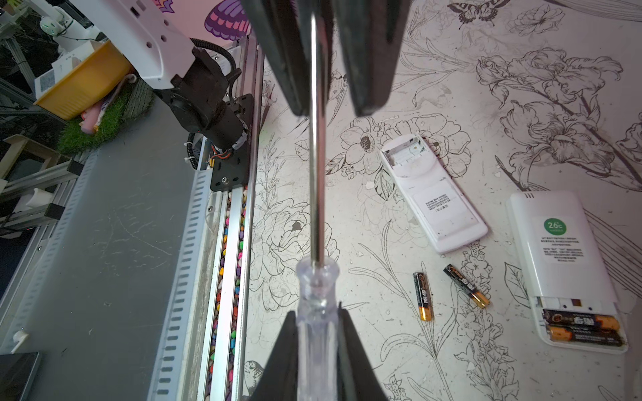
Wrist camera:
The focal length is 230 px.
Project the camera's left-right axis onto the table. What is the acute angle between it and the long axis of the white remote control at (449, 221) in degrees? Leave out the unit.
71
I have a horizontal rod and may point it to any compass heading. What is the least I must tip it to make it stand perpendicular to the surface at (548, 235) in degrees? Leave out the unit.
88
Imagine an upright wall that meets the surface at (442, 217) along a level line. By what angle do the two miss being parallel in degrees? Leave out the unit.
87
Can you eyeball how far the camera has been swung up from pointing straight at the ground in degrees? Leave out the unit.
29
